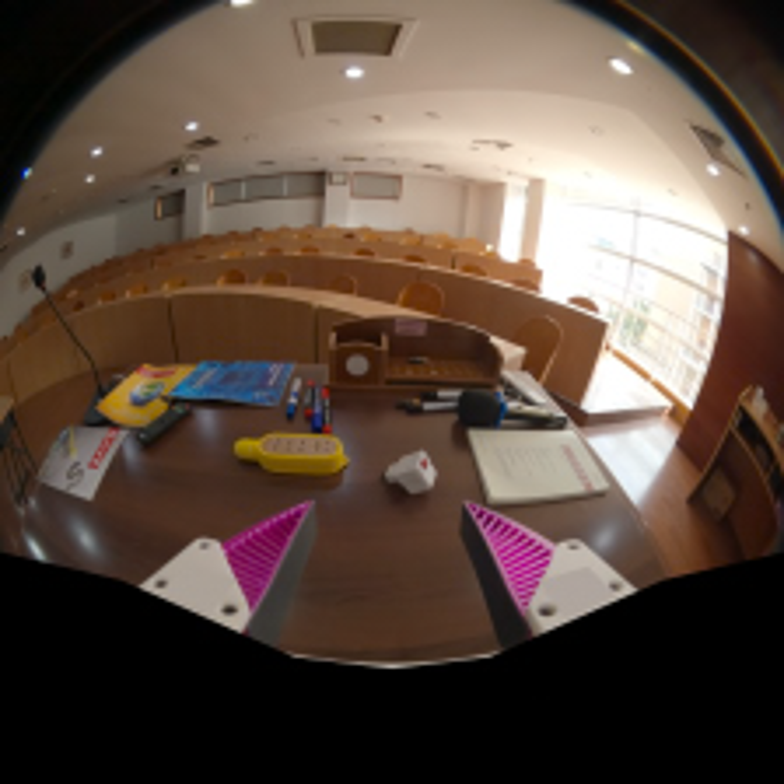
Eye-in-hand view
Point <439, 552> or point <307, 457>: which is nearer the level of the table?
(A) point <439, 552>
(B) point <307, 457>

A

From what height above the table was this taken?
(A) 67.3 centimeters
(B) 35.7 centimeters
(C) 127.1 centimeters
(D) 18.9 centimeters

B

